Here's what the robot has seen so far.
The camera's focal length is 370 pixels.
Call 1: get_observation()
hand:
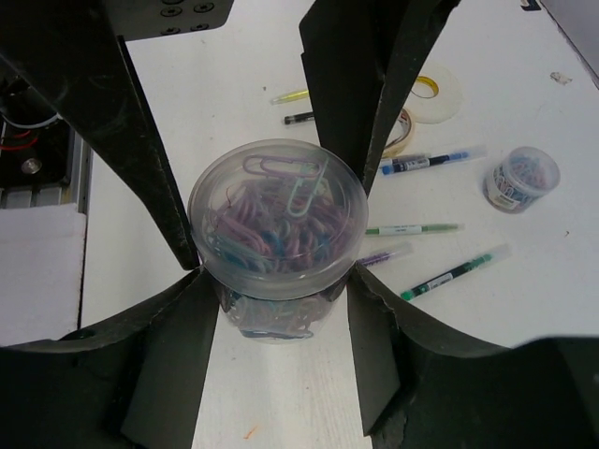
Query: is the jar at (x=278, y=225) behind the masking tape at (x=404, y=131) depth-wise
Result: No
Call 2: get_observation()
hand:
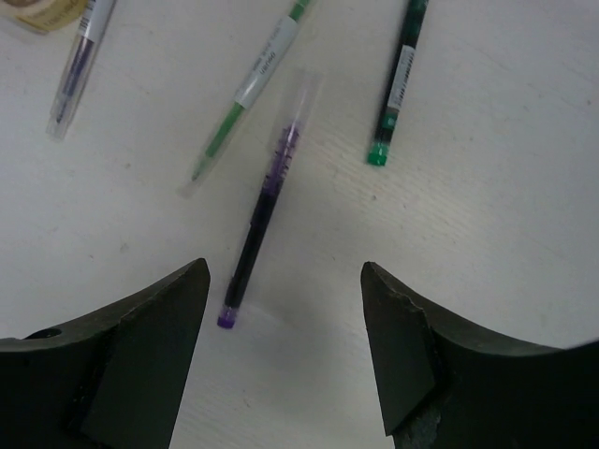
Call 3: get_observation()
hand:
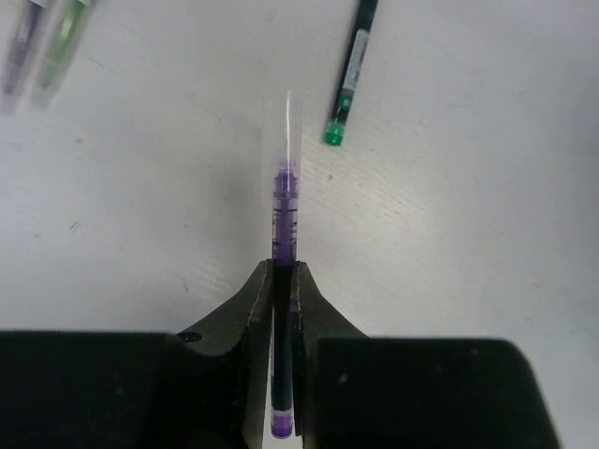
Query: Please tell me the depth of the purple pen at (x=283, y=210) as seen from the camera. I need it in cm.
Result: Around 13.8 cm.
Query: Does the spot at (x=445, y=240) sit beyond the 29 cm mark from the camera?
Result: No
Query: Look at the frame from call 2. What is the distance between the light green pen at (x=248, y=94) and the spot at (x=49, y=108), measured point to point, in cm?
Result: That's roughly 10.5 cm.
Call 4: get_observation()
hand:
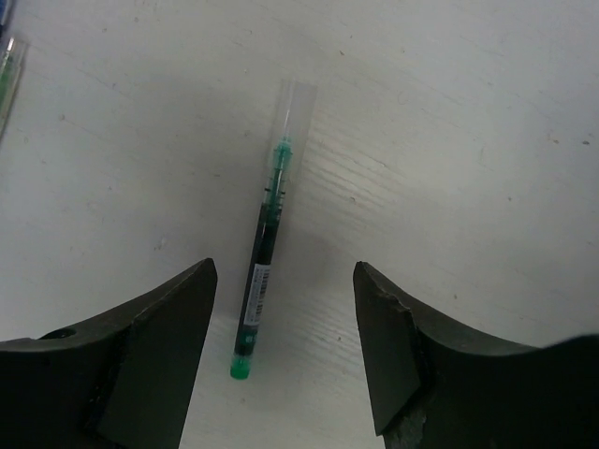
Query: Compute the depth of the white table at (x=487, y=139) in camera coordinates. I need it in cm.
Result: Approximately 17.2 cm.
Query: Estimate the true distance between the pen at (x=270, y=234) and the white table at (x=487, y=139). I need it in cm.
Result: Somewhere around 11.1 cm.
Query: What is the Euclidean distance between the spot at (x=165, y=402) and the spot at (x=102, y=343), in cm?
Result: About 3.7 cm.
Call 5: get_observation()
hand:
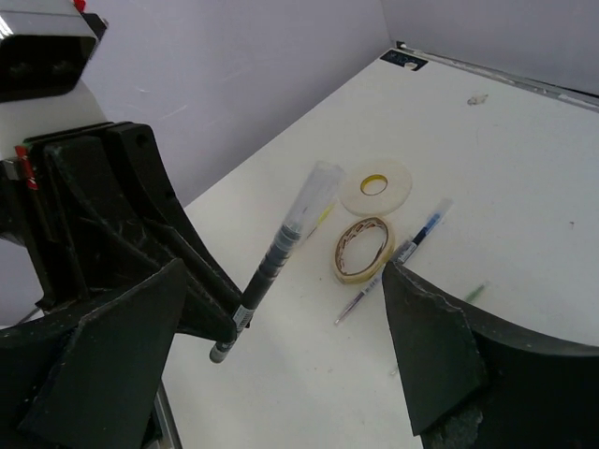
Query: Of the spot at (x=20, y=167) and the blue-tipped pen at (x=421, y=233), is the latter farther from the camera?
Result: Yes
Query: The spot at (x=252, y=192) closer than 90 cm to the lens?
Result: Yes
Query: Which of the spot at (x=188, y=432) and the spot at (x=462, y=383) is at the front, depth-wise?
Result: Looks like the spot at (x=462, y=383).
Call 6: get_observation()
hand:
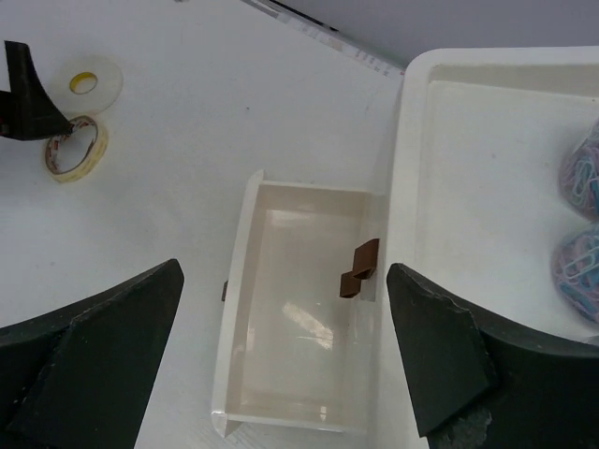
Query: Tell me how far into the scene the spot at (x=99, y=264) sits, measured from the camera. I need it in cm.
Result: I'd estimate 45.6 cm.
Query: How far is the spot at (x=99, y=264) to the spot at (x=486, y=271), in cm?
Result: approx 43.6 cm
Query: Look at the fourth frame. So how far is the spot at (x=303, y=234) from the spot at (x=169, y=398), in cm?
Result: roughly 9.4 cm
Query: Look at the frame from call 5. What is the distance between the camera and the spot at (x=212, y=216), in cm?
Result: I'd estimate 68.3 cm.
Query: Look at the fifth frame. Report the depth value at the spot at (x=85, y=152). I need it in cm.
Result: About 16.8 cm from the camera.
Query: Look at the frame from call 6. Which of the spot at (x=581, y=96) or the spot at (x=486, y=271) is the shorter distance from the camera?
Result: Pretty sure it's the spot at (x=486, y=271).
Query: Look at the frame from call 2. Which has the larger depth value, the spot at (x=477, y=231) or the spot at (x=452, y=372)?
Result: The spot at (x=477, y=231) is deeper.
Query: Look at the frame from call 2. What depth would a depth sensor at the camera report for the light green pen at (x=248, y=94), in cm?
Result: 18.7 cm from the camera.
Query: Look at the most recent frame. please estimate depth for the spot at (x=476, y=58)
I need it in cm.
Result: It's 23.3 cm away.
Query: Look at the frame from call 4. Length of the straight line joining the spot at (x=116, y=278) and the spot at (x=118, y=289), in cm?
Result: It comes to 0.6 cm.
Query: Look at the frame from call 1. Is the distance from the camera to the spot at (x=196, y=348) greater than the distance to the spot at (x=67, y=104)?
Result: Yes
